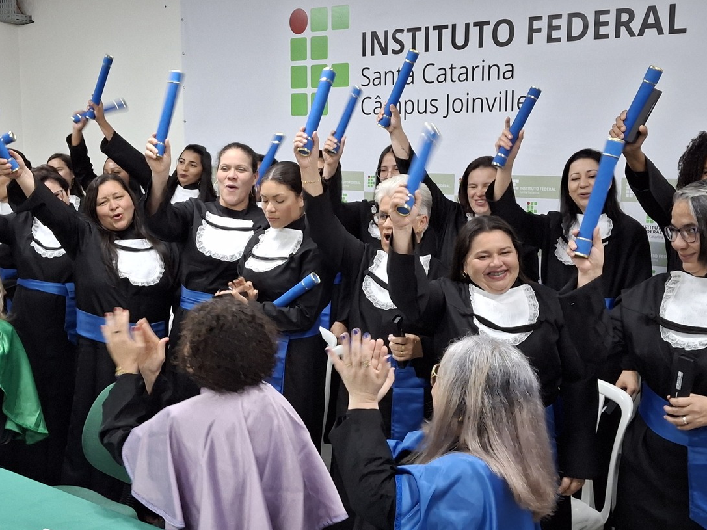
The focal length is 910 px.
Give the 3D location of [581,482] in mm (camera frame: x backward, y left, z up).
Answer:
(-2500, -613, -588)

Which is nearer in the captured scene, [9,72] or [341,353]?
[341,353]

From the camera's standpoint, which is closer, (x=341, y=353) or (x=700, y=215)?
(x=341, y=353)

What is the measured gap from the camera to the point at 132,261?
3339 mm

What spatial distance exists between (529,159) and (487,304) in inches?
73.0

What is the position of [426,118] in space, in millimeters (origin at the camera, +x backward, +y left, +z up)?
(-4485, -356, 720)

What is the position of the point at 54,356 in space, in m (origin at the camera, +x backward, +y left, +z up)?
(-3.66, 1.23, -0.37)

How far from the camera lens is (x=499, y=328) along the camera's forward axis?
2425 millimetres

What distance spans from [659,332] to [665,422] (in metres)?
0.21

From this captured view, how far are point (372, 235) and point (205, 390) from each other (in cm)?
187

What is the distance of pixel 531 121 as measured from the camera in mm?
4155

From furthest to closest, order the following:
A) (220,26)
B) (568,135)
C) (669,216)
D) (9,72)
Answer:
(9,72), (220,26), (568,135), (669,216)

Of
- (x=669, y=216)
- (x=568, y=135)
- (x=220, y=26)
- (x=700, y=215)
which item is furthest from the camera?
(x=220, y=26)

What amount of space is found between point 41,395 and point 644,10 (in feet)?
9.64

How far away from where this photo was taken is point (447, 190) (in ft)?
14.6

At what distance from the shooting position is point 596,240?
227cm

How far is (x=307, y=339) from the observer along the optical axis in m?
3.15

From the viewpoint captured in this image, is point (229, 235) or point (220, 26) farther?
point (220, 26)

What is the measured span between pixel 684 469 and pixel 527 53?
2414 millimetres

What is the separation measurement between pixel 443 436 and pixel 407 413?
108 cm

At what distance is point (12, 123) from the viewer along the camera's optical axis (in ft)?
20.8

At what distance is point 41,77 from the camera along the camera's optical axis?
245 inches

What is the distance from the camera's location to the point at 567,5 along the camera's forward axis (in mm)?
4021
